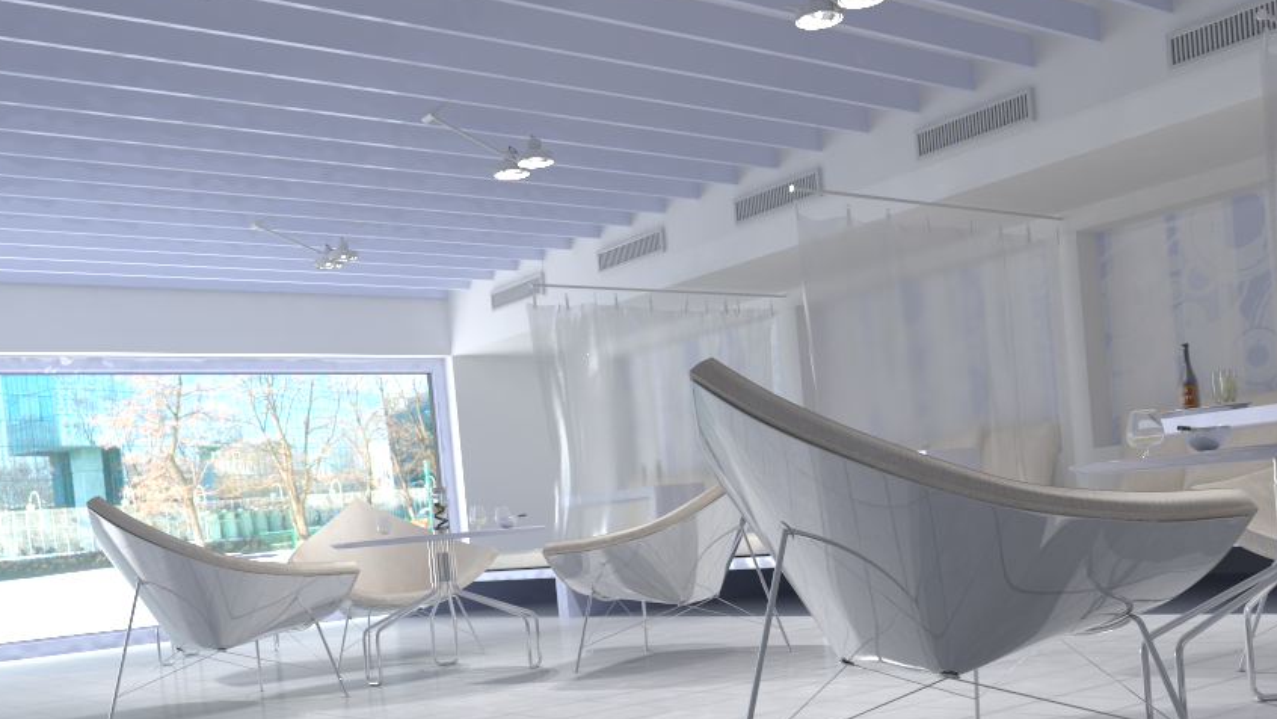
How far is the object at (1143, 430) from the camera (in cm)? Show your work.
Opposite edges: (1145, 409), (1145, 457)
Real size ≈ 9.1 cm
Size in the image = 457 − 409 = 48 px
Focal length ≈ 1340 px
Distance from the camera = focal length × real size / size in the image = 1340 × 9.1 / 48 = 254.0 cm
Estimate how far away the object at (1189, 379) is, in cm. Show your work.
Opposite edges: (1185, 343), (1190, 408)
Real size ≈ 28.2 cm
Size in the image = √((1190 − 1185)² + (408 − 343)²) = 65 px
Distance from the camera = focal length × real size / size in the image = 1340 × 28.2 / 65 = 581.4 cm
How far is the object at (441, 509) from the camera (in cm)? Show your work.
Opposite edges: (437, 486), (441, 532)
Real size ≈ 18.1 cm
Size in the image = √((441 − 437)² + (532 − 486)²) = 46 px
Distance from the camera = focal length × real size / size in the image = 1340 × 18.1 / 46 = 527.3 cm
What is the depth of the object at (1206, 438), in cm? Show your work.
Opposite edges: (1181, 438), (1230, 435)
Real size ≈ 8.6 cm
Size in the image = √((1230 − 1181)² + (438 − 435)²) = 49 px
Distance from the camera = focal length × real size / size in the image = 1340 × 8.6 / 49 = 235.2 cm
